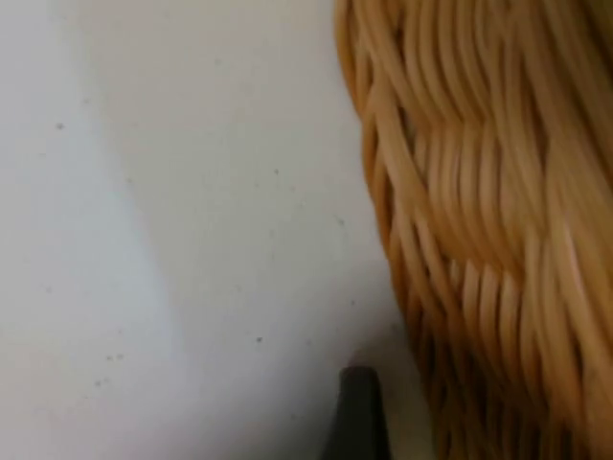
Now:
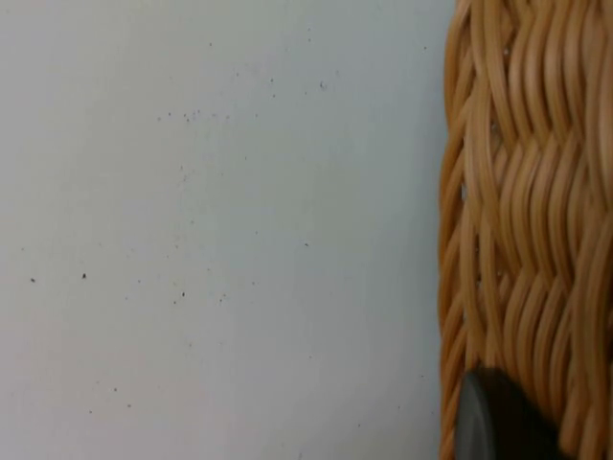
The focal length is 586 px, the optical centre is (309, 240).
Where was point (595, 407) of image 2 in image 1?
on the gripper
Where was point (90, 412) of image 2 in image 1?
out of view
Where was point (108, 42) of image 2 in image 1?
out of view
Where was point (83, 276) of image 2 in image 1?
out of view
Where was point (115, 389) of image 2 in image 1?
out of view
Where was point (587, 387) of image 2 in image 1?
on the gripper
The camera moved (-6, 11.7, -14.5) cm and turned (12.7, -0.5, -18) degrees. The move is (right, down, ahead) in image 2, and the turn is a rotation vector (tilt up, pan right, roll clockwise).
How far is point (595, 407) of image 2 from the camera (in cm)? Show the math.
Match in image 1: it moves with the camera, so can't triangulate
Depth ~ 10.8 cm
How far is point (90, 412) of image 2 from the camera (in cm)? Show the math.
Match in image 1: out of view, so can't triangulate
Depth ~ 18.6 cm
